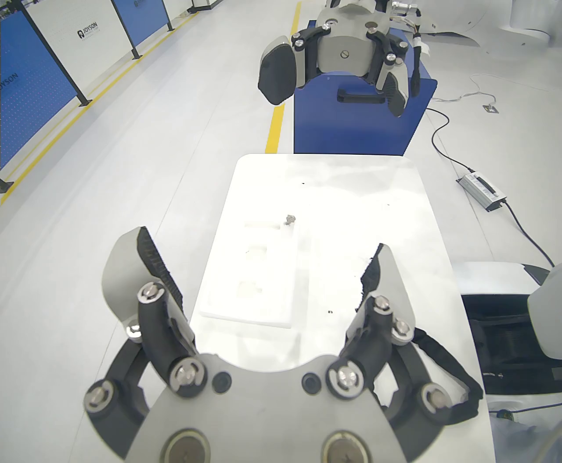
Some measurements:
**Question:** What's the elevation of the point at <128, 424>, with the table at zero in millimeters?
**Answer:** 409 mm.

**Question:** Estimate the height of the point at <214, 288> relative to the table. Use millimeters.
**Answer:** 33 mm.

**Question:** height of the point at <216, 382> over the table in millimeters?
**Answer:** 411 mm.

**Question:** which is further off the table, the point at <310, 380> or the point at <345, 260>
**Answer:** The point at <310, 380>.

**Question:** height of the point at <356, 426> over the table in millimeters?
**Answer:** 412 mm.

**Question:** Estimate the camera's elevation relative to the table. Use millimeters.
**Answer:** 482 mm.

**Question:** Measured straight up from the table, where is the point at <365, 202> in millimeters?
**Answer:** 0 mm.

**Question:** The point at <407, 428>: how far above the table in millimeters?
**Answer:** 401 mm.

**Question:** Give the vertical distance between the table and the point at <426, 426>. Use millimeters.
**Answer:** 402 mm.

